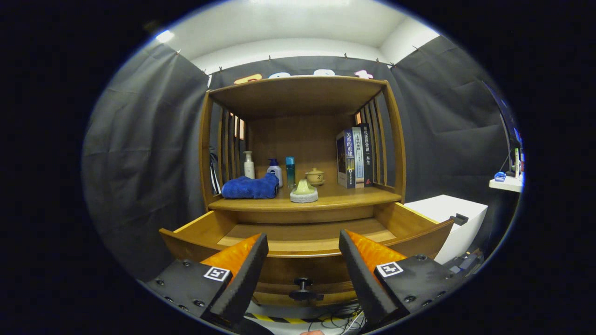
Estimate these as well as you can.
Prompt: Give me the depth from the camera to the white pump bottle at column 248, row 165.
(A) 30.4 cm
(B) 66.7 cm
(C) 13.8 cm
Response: B

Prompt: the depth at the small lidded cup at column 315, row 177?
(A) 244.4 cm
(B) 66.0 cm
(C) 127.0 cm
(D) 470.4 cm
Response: B

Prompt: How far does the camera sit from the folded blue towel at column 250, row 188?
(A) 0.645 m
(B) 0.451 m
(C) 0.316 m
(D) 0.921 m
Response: B

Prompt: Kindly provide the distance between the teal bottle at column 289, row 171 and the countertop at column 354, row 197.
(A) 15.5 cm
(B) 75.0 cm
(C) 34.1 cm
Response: C

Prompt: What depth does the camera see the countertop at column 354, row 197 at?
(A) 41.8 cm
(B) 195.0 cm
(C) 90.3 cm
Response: A

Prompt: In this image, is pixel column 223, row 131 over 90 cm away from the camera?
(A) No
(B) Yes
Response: A

